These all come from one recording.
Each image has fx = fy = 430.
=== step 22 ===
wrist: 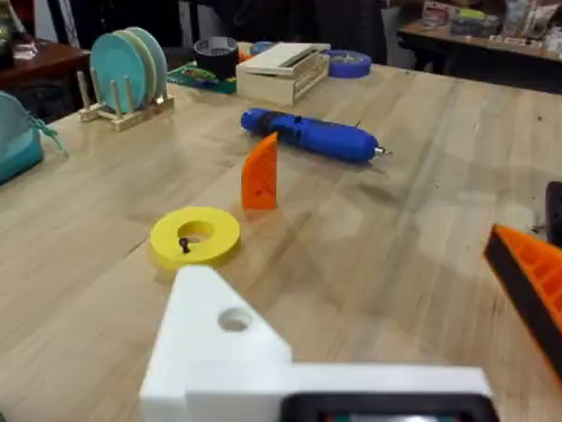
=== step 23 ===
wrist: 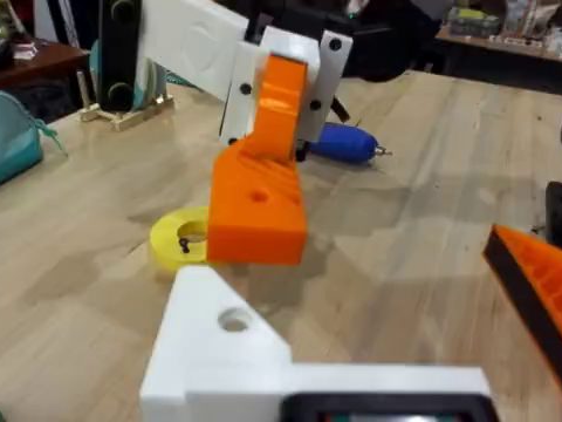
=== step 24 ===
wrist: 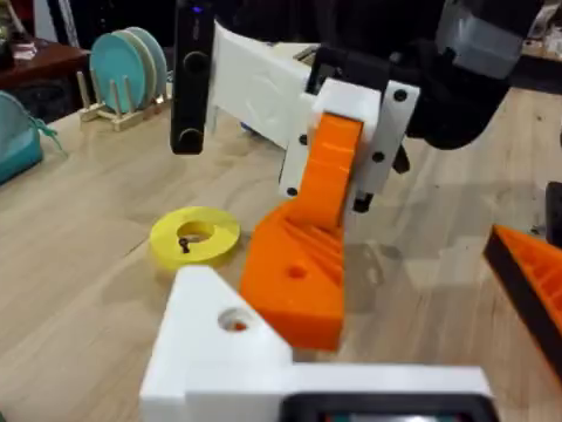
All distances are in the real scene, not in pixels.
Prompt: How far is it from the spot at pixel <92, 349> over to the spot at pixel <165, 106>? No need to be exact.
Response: Approximately 0.48 meters

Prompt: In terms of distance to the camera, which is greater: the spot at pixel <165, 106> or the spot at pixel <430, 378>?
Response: The spot at pixel <165, 106>

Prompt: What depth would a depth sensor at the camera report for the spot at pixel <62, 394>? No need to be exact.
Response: Approximately 0.30 meters

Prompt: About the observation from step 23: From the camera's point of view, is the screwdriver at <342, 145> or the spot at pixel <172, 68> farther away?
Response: The screwdriver at <342, 145>

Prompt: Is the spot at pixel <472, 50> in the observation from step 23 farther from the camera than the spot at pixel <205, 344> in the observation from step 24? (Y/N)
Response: Y

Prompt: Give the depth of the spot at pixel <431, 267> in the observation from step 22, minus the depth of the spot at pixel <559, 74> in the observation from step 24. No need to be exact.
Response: -0.96 meters

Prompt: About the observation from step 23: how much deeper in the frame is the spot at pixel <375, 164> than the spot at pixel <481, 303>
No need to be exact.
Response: Approximately 0.20 meters

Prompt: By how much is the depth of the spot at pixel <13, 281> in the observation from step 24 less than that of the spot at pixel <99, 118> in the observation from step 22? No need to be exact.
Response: 0.29 meters

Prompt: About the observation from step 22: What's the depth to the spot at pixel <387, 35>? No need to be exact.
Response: Approximately 1.79 meters

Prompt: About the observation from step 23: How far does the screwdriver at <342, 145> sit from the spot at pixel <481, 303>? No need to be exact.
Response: Approximately 0.27 meters

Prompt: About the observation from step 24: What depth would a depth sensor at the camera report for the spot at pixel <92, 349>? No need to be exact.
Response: Approximately 0.33 meters

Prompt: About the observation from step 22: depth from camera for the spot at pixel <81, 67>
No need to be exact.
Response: Approximately 1.31 meters

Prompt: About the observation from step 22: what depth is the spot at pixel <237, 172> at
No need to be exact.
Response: Approximately 0.56 meters

